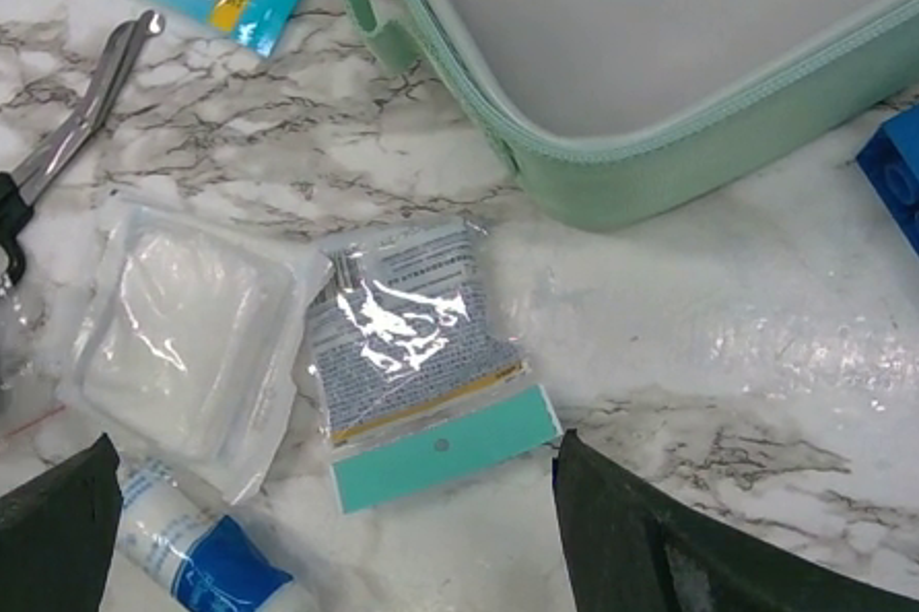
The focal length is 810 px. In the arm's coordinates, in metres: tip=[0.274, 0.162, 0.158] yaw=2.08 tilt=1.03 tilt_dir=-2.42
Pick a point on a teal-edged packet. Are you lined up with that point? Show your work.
Teal-edged packet: pixel (429, 398)
Where the gripper would land if it went straight down: (480, 457)
Gap right in the image ≈ -0.017 m
Gap up in the image ≈ 0.020 m
Image right, in the arm's axes = (cos(yaw), sin(yaw)) = (cos(2.08), sin(2.08)) = (-0.487, 0.873)
Image up, in the arm's axes = (-sin(yaw), cos(yaw)) = (-0.873, -0.487)
Move = gap right × image right + gap up × image up = -0.017 × (-0.487, 0.873) + 0.020 × (-0.873, -0.487) = (-0.009, -0.025) m
Goal = tip + move = (0.274, 0.162) + (-0.009, -0.025) = (0.265, 0.137) m
Length of the move = √((-0.009)² + (-0.025)²) = 0.027 m
Lined up (within 0.02 m)? 0.027 ≥ 0.02, so no
